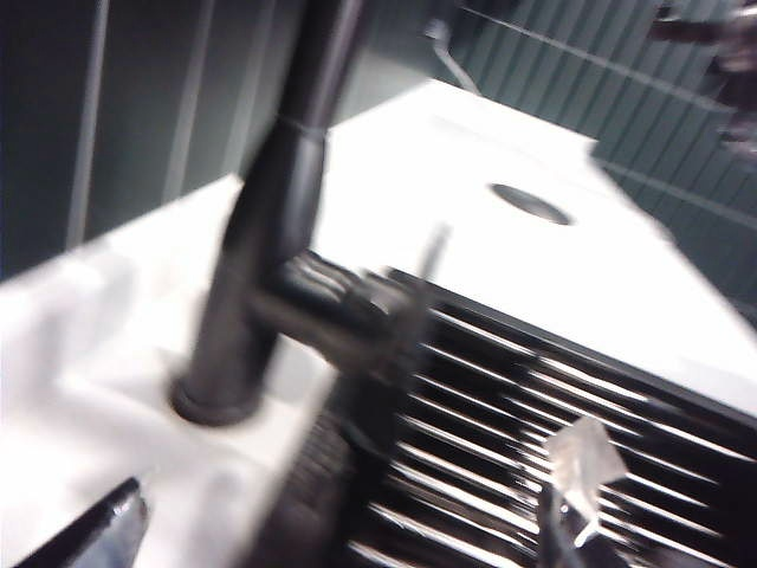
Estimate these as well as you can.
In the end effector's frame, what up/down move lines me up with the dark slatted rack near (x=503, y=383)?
0.211 m down
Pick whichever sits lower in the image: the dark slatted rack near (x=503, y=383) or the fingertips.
the fingertips
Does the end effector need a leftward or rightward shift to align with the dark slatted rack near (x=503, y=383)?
right
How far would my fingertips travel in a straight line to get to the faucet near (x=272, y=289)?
0.128 m
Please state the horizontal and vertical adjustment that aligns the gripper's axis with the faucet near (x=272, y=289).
0.038 m left and 0.025 m down
